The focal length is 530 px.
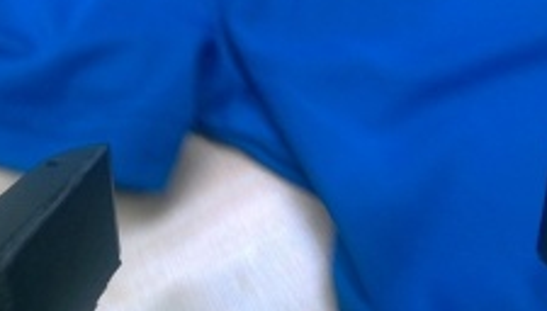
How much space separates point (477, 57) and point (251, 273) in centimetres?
10.6

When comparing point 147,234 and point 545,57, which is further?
point 545,57

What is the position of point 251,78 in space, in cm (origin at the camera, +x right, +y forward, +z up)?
(-0.7, 16.8, 2.5)

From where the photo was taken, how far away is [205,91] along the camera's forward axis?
0.543ft

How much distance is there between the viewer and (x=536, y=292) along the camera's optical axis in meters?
0.141

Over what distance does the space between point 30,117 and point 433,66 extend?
12.9 centimetres

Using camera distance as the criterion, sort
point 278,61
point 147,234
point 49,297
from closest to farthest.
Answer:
point 49,297
point 147,234
point 278,61

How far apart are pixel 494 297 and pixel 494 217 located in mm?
23

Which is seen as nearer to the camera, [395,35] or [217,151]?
[217,151]

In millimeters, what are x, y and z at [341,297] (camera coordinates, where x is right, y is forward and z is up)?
(18, 138, -37)

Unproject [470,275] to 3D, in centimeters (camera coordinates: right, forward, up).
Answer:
(5.3, 14.2, -3.2)

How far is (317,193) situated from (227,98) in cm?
4.2

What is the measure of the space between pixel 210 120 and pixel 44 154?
0.049m

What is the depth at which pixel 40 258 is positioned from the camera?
0.235 ft

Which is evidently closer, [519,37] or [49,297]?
[49,297]

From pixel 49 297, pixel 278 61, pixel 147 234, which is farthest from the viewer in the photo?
pixel 278 61

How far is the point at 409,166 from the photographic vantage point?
155 mm

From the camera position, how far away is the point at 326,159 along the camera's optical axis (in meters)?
0.155

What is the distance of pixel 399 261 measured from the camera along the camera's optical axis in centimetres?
14.1

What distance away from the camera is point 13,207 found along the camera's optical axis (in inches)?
2.94

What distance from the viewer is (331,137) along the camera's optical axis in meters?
0.158

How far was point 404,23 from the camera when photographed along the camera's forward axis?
0.606 ft

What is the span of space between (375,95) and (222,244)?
0.220 ft
